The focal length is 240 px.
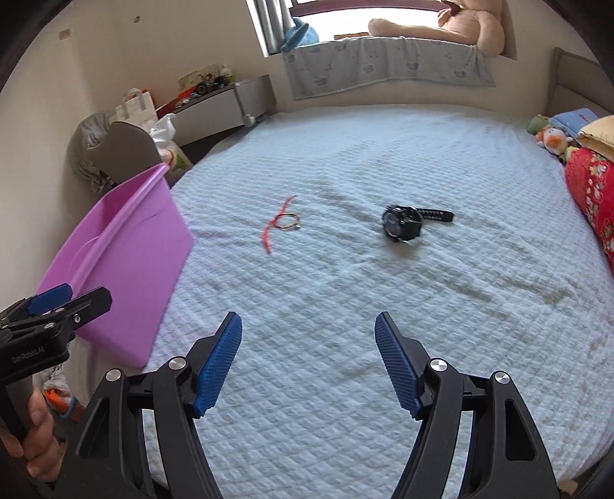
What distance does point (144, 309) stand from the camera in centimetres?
30.4

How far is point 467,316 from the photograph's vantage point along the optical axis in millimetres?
249

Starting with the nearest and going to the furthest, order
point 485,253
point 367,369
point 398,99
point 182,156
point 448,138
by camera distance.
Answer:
point 367,369 < point 485,253 < point 448,138 < point 182,156 < point 398,99

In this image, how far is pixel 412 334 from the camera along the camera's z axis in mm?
254

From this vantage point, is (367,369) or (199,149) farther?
(199,149)

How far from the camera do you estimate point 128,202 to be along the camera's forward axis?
0.268 m

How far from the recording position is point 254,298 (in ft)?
1.128

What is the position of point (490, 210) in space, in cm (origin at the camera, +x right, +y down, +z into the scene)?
(36.2, -10.2, 35.8)

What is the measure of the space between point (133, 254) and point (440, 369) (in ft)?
1.260

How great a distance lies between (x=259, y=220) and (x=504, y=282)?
0.460 metres

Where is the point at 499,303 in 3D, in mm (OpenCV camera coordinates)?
(262, 57, 241)

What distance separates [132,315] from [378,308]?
355mm

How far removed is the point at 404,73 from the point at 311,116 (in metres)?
0.576

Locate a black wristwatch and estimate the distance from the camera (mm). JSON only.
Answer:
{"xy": [403, 226], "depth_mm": 332}

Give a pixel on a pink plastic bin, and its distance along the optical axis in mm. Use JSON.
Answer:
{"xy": [130, 265], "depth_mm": 279}

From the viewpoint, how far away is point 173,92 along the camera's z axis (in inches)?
42.80

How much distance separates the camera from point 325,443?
0.191m

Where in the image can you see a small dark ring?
[280,223]

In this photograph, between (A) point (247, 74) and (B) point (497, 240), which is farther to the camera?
(A) point (247, 74)

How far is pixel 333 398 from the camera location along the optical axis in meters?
0.225
